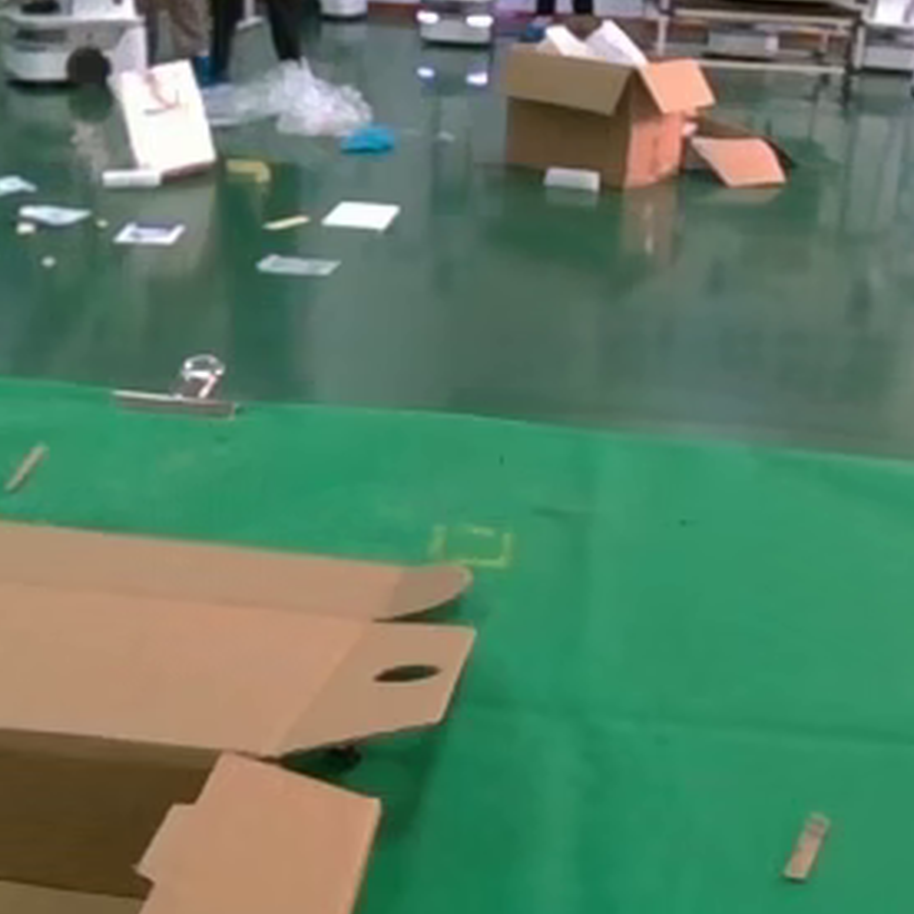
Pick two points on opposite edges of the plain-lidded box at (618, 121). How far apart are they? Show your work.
Real span ≈ 55.7 cm
Opposite edges: (507, 112), (682, 127)
Span in the image = √((682 - 507)² + (127 - 112)²) = 176 px
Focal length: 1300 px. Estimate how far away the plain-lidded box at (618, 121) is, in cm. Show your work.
Depth = focal length × real span / span in the image = 1300 × 55.7 / 176 = 411.4 cm
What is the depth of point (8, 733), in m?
0.399
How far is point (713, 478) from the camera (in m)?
0.702
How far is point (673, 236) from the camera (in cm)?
365.1
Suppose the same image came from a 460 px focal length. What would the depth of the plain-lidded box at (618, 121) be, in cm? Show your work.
Depth = focal length × real span / span in the image = 460 × 55.7 / 176 = 145.6 cm
